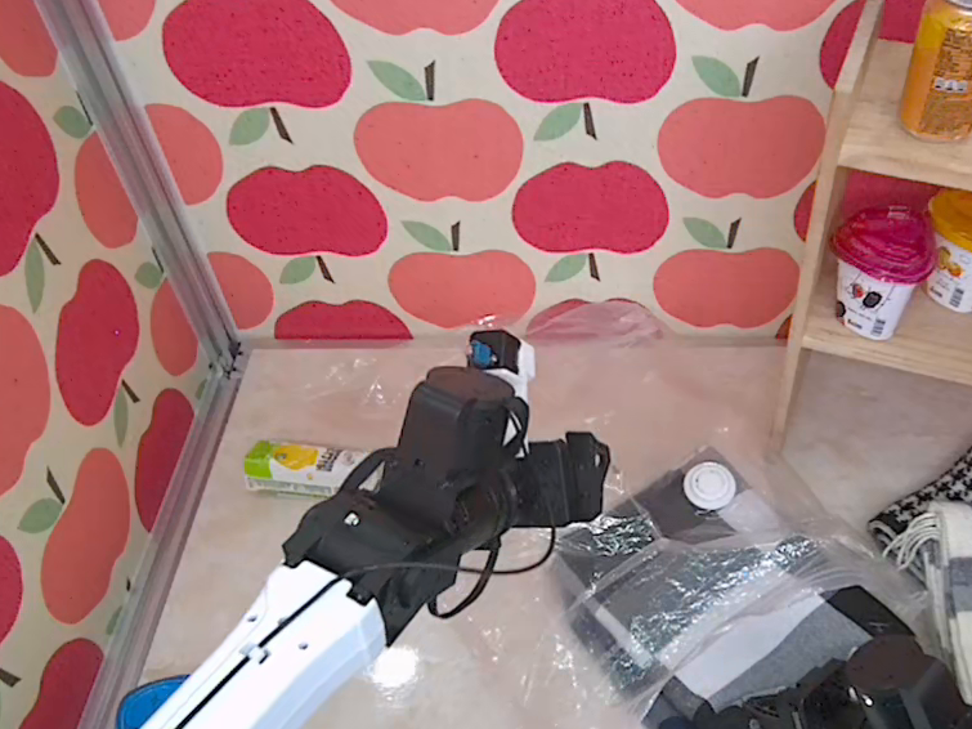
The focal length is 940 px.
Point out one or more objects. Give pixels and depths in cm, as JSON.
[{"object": "pink lid cup", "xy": [879, 251], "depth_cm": 86.8}]
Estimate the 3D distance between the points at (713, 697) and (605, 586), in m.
0.143
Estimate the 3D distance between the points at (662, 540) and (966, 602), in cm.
29.2
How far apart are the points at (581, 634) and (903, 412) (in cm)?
49.9
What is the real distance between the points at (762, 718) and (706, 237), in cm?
59.8
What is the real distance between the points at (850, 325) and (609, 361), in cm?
33.8
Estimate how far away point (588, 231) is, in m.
1.143
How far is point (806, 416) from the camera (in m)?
1.171
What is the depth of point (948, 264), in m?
0.925
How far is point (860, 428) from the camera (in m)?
1.157
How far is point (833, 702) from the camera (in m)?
0.764
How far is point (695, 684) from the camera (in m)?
0.888
